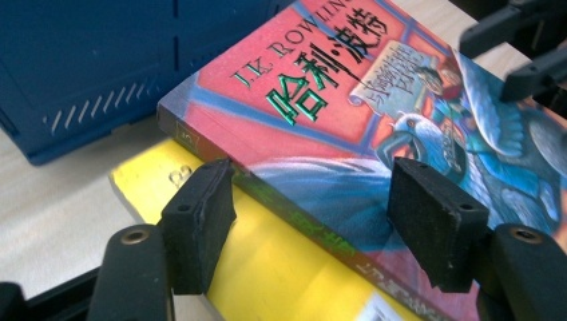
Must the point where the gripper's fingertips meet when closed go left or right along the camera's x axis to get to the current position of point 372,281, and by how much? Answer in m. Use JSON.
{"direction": "right", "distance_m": 0.019}

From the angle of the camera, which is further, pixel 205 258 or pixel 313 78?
pixel 313 78

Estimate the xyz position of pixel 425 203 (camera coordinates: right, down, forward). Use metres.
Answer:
(0.037, 0.011, 0.075)

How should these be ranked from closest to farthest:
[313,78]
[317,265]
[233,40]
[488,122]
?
[317,265] < [313,78] < [488,122] < [233,40]

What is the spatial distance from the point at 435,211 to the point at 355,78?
8.6 cm

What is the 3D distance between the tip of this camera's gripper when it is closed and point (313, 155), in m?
0.016

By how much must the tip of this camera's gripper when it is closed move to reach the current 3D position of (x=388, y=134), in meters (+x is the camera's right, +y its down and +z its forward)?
(0.034, -0.018, 0.008)

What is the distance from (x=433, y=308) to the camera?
87 millimetres

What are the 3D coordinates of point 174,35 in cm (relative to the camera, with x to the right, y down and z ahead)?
(-5.8, -6.7, 15.4)

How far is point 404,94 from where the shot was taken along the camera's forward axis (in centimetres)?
14.7

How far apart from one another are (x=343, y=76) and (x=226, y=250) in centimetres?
9.4

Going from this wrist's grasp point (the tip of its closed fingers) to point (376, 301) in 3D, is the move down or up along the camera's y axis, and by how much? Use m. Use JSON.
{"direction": "down", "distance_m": 0.037}

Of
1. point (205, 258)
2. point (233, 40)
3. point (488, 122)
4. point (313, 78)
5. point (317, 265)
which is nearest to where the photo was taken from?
point (205, 258)

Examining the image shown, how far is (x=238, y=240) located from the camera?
0.090 m

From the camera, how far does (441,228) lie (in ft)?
0.225

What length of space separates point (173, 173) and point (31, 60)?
7.6 centimetres

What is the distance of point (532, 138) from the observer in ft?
0.541

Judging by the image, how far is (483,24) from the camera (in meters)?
0.196

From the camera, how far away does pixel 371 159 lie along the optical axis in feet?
0.353

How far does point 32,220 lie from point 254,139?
0.117 metres

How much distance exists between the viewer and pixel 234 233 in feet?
0.299

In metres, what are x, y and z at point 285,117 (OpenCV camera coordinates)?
(0.001, -0.016, 0.107)

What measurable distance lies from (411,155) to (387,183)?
0.023 meters

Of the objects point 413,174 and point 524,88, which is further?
point 524,88

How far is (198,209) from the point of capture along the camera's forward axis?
2.68 inches

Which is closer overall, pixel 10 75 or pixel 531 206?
pixel 10 75

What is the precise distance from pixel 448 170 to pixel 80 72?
0.166 m
